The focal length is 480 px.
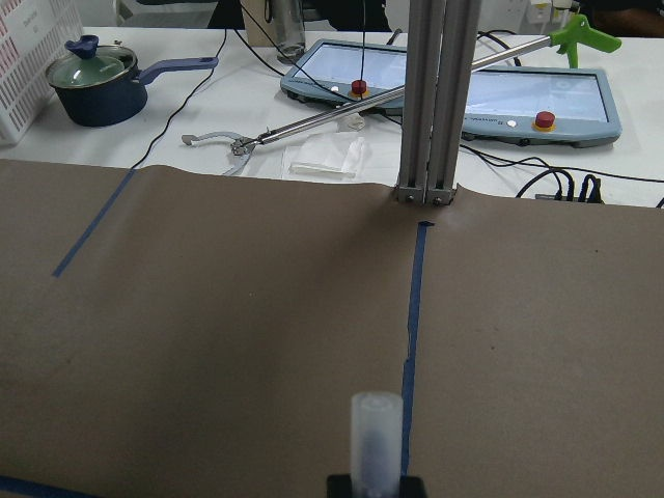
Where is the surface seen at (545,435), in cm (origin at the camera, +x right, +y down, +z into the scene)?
(17.1, 15.1, 38.6)

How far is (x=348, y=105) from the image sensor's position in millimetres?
856

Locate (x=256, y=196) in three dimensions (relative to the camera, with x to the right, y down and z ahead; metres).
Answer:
(-0.097, -0.065, 0.608)

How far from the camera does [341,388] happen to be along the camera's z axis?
0.424 meters

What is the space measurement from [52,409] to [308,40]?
93.2 cm

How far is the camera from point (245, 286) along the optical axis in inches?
20.04

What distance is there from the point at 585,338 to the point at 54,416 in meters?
0.484

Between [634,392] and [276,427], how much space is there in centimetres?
30.4

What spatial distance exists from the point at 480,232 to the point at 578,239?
0.104 metres

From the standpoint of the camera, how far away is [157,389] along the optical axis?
0.434 m

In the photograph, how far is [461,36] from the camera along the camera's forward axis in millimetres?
431

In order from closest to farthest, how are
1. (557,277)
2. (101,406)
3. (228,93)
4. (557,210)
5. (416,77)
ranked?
(101,406), (416,77), (557,277), (557,210), (228,93)

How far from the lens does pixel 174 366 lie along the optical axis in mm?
449

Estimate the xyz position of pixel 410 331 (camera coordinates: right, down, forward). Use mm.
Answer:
(74, 81, 460)

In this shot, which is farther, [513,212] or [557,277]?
[513,212]

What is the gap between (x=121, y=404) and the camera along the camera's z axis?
0.426 m

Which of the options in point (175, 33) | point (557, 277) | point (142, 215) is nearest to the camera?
point (557, 277)

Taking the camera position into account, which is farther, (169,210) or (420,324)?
(169,210)

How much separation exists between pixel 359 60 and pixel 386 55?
60mm

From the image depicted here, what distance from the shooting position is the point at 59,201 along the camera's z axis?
0.626 m

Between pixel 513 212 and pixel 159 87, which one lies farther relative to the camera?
pixel 159 87

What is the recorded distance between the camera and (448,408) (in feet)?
1.333

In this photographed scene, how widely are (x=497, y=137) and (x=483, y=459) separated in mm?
579
